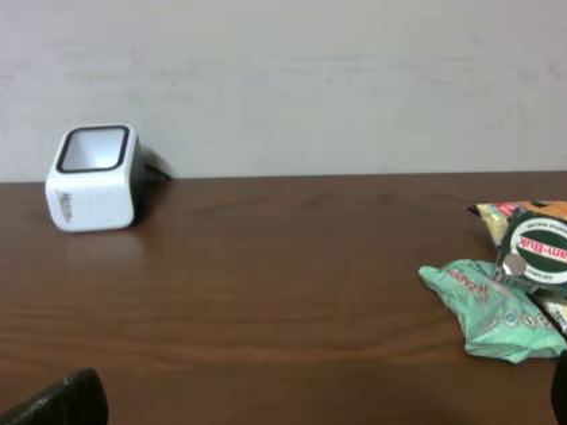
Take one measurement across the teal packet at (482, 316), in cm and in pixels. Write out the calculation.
Actual size ~ 5.5 cm
Endpoints: (463, 332), (517, 289)
Size in the image = sqrt((517 - 463)**2 + (332 - 289)**2) = 69 px
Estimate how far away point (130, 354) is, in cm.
33.4
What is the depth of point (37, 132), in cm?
58.2
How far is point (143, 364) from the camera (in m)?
0.324
